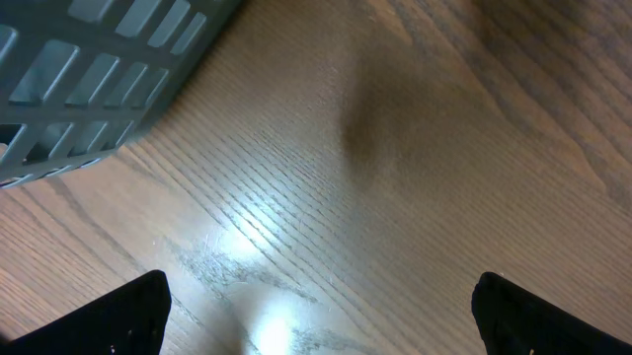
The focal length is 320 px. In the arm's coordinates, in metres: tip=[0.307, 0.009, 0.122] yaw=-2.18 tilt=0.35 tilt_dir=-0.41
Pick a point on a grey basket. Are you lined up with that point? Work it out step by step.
Grey basket: at (100, 55)
Going straight down, the gripper lands at: (331, 204)
Gap right in the picture ≈ -0.090 m
Gap up in the picture ≈ 0.077 m
Picture right, in the arm's axes = (cos(yaw), sin(yaw)) = (cos(-2.18), sin(-2.18)) = (-0.572, -0.820)
Picture up, in the arm's axes = (-sin(yaw), cos(yaw)) = (0.820, -0.572)
Move = gap right × picture right + gap up × picture up = -0.090 × (-0.572, -0.820) + 0.077 × (0.820, -0.572) = (0.115, 0.030) m
New position = tip + move = (0.307, 0.009) + (0.115, 0.030) = (0.422, 0.039) m
Length of the move = √(0.115² + 0.030²) = 0.119 m
Lined up (within 0.02 m)? 0.119 ≥ 0.02, so no
